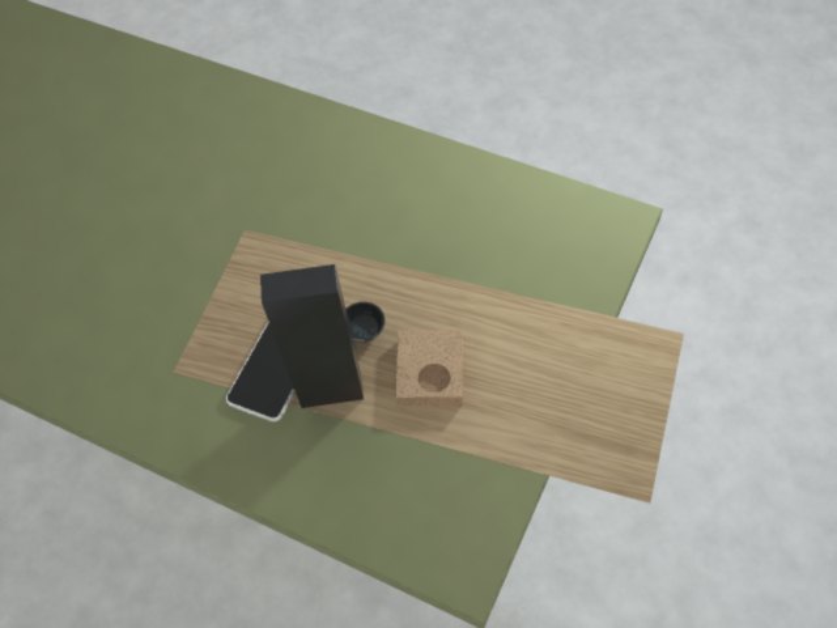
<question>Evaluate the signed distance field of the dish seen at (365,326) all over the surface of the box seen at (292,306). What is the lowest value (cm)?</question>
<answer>3.6 cm</answer>
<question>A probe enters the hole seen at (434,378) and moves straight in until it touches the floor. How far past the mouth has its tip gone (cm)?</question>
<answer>1.3 cm</answer>
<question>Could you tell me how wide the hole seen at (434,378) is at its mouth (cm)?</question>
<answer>4.0 cm</answer>
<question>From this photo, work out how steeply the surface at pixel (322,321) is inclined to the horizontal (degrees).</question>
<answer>90°</answer>
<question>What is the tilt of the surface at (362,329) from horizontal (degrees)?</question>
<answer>0°</answer>
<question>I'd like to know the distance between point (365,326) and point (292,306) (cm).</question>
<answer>25.5 cm</answer>
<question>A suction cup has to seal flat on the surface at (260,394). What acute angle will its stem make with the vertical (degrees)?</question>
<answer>0°</answer>
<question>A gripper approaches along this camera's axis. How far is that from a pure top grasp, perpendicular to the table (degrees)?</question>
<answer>31°</answer>
